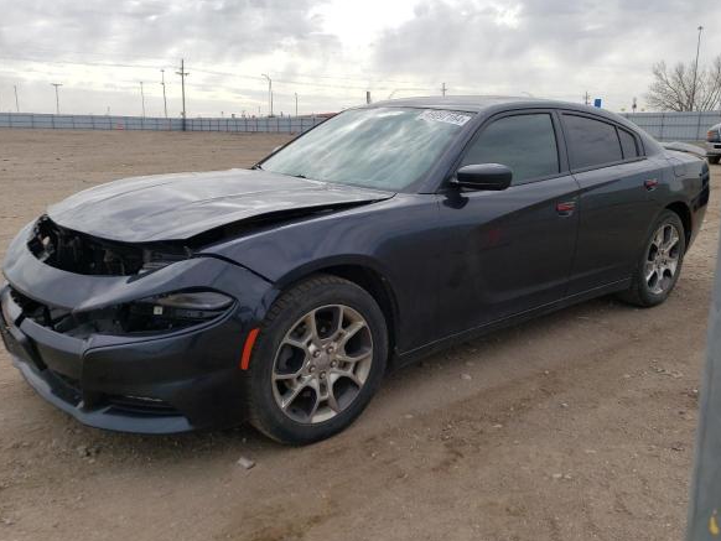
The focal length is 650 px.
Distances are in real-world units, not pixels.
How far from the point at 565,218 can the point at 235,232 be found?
2202 millimetres

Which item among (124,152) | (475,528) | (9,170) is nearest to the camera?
(475,528)

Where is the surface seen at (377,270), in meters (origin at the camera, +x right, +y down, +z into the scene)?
(0.08, 0.00, 3.14)

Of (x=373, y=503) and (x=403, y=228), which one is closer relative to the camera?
(x=373, y=503)

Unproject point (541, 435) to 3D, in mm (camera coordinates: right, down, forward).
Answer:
(885, 804, 3154)

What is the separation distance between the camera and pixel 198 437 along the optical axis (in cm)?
311

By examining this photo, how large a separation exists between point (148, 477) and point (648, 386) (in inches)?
109

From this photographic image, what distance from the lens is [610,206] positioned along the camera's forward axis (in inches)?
174

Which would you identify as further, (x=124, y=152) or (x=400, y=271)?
(x=124, y=152)

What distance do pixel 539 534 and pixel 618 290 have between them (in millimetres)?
2872

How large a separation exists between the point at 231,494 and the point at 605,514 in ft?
4.90

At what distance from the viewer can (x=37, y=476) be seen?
2.78m

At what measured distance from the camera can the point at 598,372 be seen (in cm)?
394

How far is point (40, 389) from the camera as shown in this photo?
114 inches

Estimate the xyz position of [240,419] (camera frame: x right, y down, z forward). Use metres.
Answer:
(-0.52, 0.64, 2.82)

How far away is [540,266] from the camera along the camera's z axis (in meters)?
3.96

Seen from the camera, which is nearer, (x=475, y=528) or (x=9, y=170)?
(x=475, y=528)

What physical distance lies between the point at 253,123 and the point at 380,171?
64721 millimetres

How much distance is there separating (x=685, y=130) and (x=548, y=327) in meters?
33.3

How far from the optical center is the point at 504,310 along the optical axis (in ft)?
12.6

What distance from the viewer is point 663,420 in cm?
332

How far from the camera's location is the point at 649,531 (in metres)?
2.42

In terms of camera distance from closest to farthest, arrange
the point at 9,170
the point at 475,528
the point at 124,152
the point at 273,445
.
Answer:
1. the point at 475,528
2. the point at 273,445
3. the point at 9,170
4. the point at 124,152
